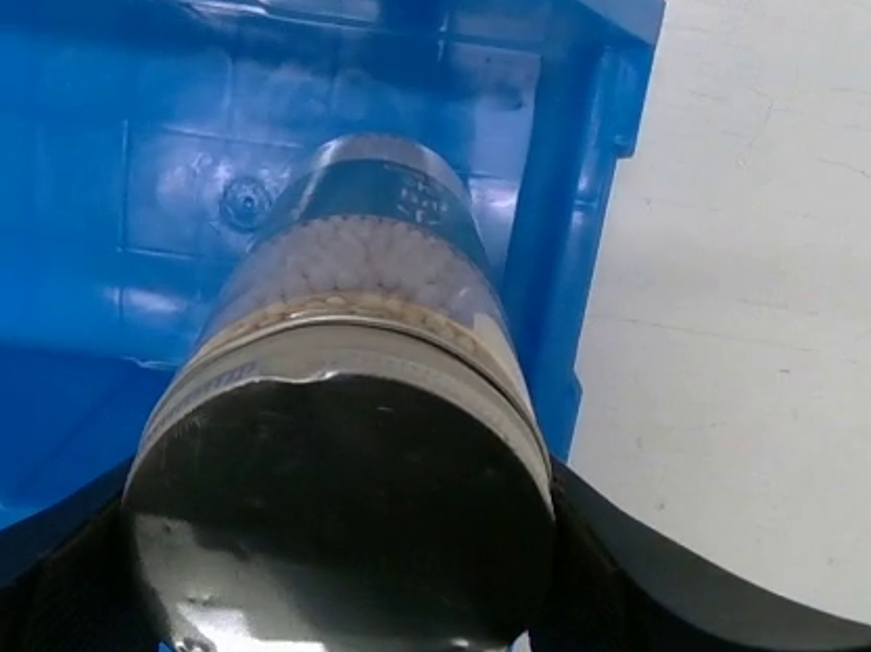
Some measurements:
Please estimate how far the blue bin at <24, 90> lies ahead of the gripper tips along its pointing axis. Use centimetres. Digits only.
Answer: 16.1
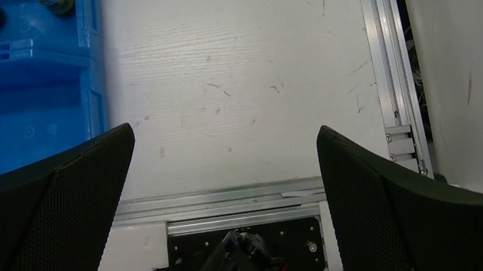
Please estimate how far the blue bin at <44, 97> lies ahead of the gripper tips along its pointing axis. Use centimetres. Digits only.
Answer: 18.6
